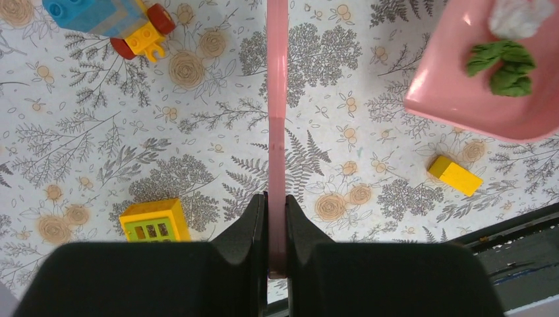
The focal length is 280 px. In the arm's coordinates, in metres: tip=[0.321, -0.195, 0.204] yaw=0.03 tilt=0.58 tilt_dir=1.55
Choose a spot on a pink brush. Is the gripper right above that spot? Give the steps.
Pink brush: at (276, 208)
Going straight down, the gripper lands at: (273, 130)
Gap right in the image ≈ -0.001 m
Gap up in the image ≈ 0.007 m, after correcting for the viewing angle (in raw pixels, the point is below the landing spot)
Image right, in the arm's axes = (cos(yaw), sin(yaw)) = (cos(0.03), sin(0.03)) = (1.000, 0.030)
Image up, in the arm's axes = (-sin(yaw), cos(yaw)) = (-0.030, 1.000)
Move = gap right * image right + gap up * image up = -0.001 * (1.000, 0.030) + 0.007 * (-0.030, 1.000) = (-0.001, 0.007) m
Target = tip + move = (0.321, -0.195) + (-0.001, 0.007) = (0.320, -0.188) m
Distance to move = sqrt((-0.001)^2 + 0.007^2) = 0.007 m
Lined up (within 0.02 m)? 0.007 < 0.02, so yes
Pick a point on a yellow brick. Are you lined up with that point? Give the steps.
Yellow brick: at (445, 170)
Going straight down, the gripper lands at: (273, 130)
Gap right in the image ≈ 0.199 m
Gap up in the image ≈ -0.042 m
Image right, in the arm's axes = (cos(yaw), sin(yaw)) = (cos(0.03), sin(0.03)) = (1.000, 0.030)
Image up, in the arm's axes = (-sin(yaw), cos(yaw)) = (-0.030, 1.000)
Move = gap right * image right + gap up * image up = 0.199 * (1.000, 0.030) + (-0.042) * (-0.030, 1.000) = (0.200, -0.036) m
Target = tip + move = (0.321, -0.195) + (0.200, -0.036) = (0.521, -0.231) m
Distance to move = sqrt(0.200^2 + (-0.036)^2) = 0.203 m
Lined up (within 0.02 m)? 0.203 >= 0.02, so no
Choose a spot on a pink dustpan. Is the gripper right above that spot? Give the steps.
Pink dustpan: at (449, 97)
Going straight down, the gripper lands at: (273, 130)
Gap right in the image ≈ 0.166 m
Gap up in the image ≈ 0.043 m
Image right, in the arm's axes = (cos(yaw), sin(yaw)) = (cos(0.03), sin(0.03)) = (1.000, 0.030)
Image up, in the arm's axes = (-sin(yaw), cos(yaw)) = (-0.030, 1.000)
Move = gap right * image right + gap up * image up = 0.166 * (1.000, 0.030) + 0.043 * (-0.030, 1.000) = (0.165, 0.048) m
Target = tip + move = (0.321, -0.195) + (0.165, 0.048) = (0.486, -0.147) m
Distance to move = sqrt(0.165^2 + 0.048^2) = 0.172 m
Lined up (within 0.02 m)? 0.172 >= 0.02, so no
